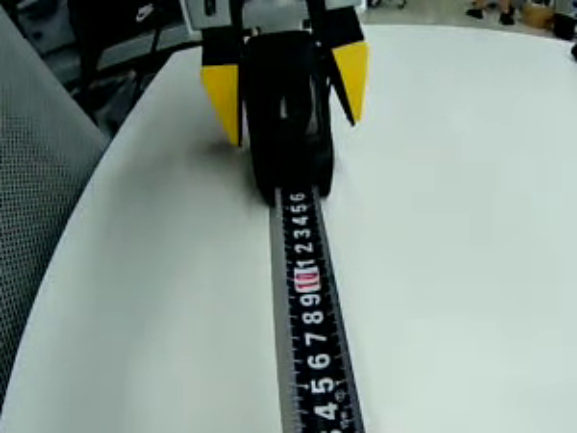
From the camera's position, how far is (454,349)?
147 millimetres

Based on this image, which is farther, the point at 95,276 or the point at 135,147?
the point at 135,147

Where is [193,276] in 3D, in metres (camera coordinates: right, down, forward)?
(-0.047, 0.028, 0.196)

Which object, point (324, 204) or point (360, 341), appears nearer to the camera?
point (360, 341)

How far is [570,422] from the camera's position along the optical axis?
11.3 cm

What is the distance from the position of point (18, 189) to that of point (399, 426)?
0.28 metres

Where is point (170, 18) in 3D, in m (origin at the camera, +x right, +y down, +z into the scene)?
(-0.323, -0.545, 0.983)

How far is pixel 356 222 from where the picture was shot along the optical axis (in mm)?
212

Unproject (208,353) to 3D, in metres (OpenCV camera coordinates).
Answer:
(-0.034, 0.055, 0.161)

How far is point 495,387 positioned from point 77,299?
204 millimetres

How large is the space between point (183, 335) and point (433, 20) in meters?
4.13

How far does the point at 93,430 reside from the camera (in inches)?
5.39

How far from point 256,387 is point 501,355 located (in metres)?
0.10

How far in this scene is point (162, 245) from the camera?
218 millimetres

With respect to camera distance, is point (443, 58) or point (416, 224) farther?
point (443, 58)

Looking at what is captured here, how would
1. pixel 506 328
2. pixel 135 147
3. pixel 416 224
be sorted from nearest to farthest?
1. pixel 506 328
2. pixel 416 224
3. pixel 135 147

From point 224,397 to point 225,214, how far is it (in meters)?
0.11

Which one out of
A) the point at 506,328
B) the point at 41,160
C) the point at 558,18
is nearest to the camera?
the point at 506,328

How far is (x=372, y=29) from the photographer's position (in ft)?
1.74

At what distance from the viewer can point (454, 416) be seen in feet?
0.41

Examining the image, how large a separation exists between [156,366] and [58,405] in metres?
0.05

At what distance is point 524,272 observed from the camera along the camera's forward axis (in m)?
0.17

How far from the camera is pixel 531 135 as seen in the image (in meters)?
0.28
